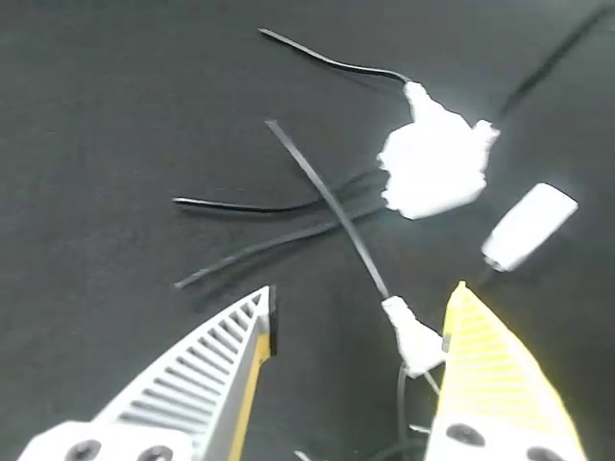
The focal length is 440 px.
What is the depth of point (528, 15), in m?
0.385
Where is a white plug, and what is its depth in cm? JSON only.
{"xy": [545, 206], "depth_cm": 25.6}
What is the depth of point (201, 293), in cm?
23.2
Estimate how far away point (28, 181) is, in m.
0.252
